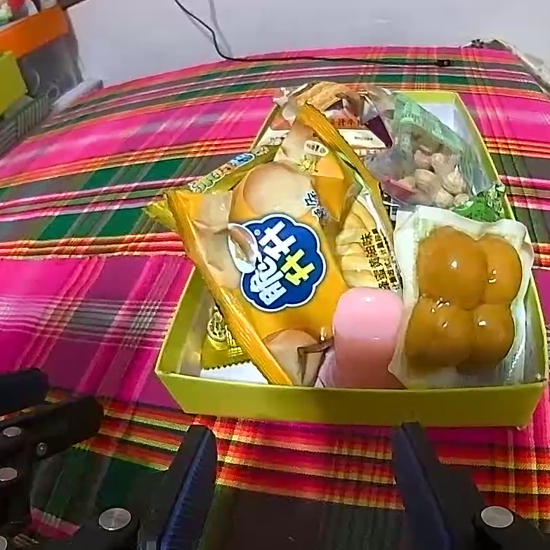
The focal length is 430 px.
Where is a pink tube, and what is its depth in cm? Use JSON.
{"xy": [364, 337], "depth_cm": 15.2}
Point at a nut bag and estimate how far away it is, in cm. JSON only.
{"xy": [434, 161], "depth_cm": 20.9}
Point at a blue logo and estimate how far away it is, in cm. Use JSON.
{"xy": [276, 267], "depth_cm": 16.3}
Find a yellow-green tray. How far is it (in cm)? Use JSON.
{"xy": [353, 404], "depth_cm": 15.5}
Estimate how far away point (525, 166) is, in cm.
28.2
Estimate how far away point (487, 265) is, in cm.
14.4
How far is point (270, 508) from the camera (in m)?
0.157
